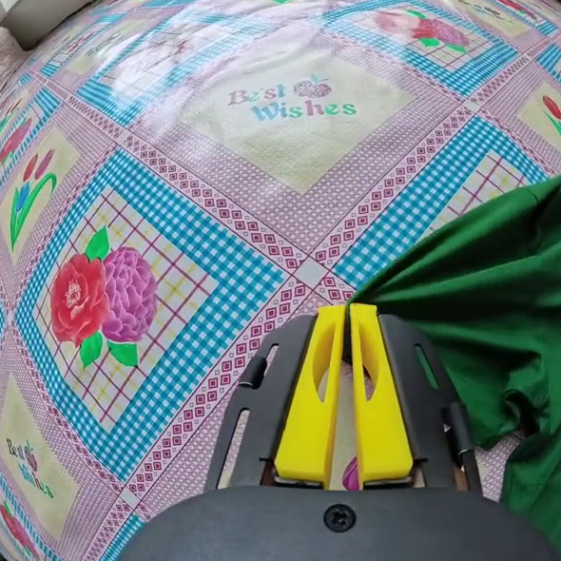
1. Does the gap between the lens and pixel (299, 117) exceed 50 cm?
no
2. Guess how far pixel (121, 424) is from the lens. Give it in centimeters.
Estimated at 18.9 cm.
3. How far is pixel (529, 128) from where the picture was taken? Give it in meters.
The depth is 0.190 m.
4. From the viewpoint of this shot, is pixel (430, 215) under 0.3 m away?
yes
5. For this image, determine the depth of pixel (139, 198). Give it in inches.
9.1 in or so.
